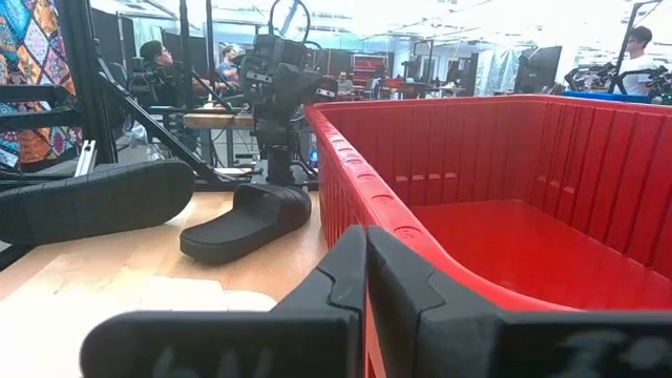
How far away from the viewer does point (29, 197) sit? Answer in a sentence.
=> Its depth is about 18.2 inches.
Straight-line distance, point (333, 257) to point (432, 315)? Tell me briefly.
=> Approximately 1.1 inches.
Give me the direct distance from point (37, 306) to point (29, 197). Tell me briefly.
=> Roughly 7.0 inches in a straight line.
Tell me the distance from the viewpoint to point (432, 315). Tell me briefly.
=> 2.3 inches or so.
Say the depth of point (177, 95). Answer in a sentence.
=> The camera is 97.5 inches from point (177, 95).
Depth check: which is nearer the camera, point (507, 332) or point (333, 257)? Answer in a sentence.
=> Point (507, 332) is in front.
